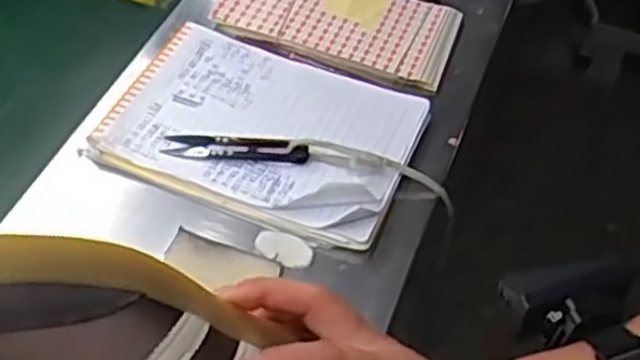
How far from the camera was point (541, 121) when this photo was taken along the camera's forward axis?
5.041 feet

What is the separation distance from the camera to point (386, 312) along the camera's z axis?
54.1 cm

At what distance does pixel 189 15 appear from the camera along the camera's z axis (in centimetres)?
70.3

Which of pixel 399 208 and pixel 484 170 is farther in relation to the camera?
pixel 484 170

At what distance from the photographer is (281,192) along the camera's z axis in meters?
0.57

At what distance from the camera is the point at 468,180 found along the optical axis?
4.743 feet

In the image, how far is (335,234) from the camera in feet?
1.80

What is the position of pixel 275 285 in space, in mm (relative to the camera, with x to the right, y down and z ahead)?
(-20, 47, 366)

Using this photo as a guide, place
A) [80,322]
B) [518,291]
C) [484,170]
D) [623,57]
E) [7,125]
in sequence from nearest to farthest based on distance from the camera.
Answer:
1. [80,322]
2. [518,291]
3. [7,125]
4. [484,170]
5. [623,57]

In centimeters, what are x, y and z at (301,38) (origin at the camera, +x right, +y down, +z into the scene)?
(-1.5, -11.6, 67.3)

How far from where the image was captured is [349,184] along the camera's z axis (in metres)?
0.55

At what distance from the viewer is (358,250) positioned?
21.56 inches

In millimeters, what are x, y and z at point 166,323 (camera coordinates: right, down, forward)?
(-57, 54, 307)

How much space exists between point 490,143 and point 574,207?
0.675ft

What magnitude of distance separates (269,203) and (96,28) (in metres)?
0.27

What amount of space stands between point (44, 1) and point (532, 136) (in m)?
1.01

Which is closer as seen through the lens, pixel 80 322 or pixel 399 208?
pixel 80 322

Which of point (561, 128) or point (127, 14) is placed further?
point (561, 128)

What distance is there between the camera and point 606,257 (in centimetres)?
149.3

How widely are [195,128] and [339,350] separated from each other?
30.2 cm

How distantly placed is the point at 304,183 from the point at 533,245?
97.9 cm

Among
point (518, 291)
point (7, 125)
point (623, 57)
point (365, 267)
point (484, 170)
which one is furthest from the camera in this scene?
point (623, 57)

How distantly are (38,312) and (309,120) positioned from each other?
40.0 centimetres
